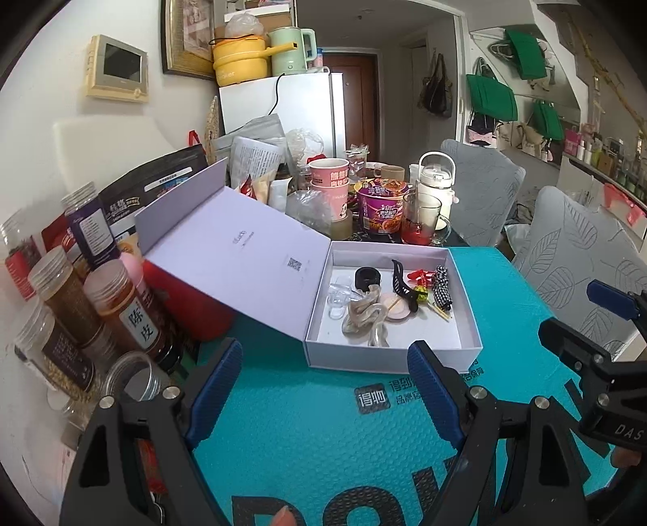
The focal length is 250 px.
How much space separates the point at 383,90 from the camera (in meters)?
2.878

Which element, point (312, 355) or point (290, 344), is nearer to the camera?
point (312, 355)

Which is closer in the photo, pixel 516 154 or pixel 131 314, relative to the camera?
pixel 131 314

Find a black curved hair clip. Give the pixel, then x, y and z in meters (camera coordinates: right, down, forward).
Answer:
(398, 280), at (0.130, 0.011, 0.406)

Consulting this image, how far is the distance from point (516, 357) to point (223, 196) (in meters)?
0.546

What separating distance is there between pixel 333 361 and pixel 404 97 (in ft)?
11.113

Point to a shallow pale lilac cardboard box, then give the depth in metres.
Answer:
[388,356], 0.276 metres

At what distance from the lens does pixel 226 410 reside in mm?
266

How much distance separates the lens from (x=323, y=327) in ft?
1.201

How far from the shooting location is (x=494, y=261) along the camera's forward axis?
1.465ft

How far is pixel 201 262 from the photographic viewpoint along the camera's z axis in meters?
0.281

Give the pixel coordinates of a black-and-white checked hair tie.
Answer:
(443, 287)

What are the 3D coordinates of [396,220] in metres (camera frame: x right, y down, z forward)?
(0.178, -0.127, 0.564)

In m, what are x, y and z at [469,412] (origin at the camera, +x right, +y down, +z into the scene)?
(0.049, 0.046, 0.063)

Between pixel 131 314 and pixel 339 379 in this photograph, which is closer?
pixel 131 314

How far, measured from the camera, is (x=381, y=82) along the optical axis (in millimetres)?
2817

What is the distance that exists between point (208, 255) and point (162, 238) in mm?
69

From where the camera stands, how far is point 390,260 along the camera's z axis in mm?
449

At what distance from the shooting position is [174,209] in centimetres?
28.1

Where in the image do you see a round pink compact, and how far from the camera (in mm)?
(396,308), 369 mm

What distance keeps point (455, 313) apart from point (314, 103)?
934 mm

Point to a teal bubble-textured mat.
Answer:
[307, 425]
